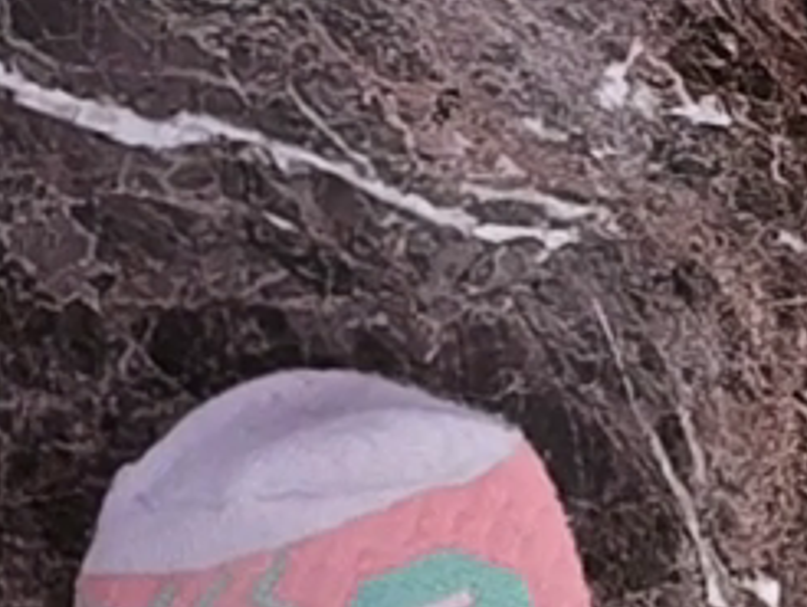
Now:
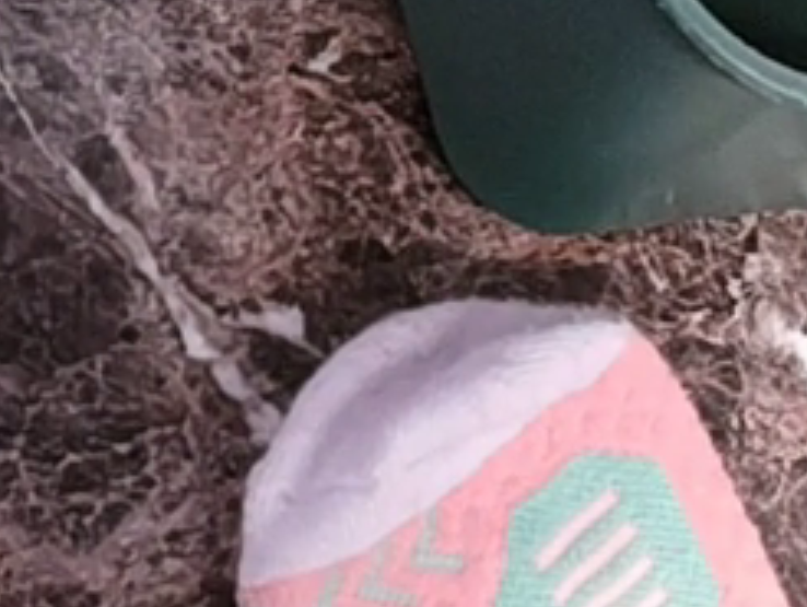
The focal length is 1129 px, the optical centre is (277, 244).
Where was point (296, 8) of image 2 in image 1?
[802, 345]
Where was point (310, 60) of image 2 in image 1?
[806, 390]
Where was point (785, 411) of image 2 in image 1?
out of view
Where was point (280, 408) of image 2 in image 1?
out of view
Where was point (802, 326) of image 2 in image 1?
out of view
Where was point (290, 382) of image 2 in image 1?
out of view
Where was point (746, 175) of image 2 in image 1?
out of view
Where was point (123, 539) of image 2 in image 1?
out of view
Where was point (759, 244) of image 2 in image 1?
out of view
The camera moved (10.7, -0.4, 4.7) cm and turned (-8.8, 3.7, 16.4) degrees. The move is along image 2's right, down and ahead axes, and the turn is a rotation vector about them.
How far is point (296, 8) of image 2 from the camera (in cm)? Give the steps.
Same point in image 1: (802, 345)
Lens distortion: too large to triangulate
Estimated depth ~ 22.3 cm
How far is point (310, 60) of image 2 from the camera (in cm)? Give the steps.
Same point in image 1: (806, 390)
Lens distortion: too large to triangulate
Estimated depth ~ 21.9 cm
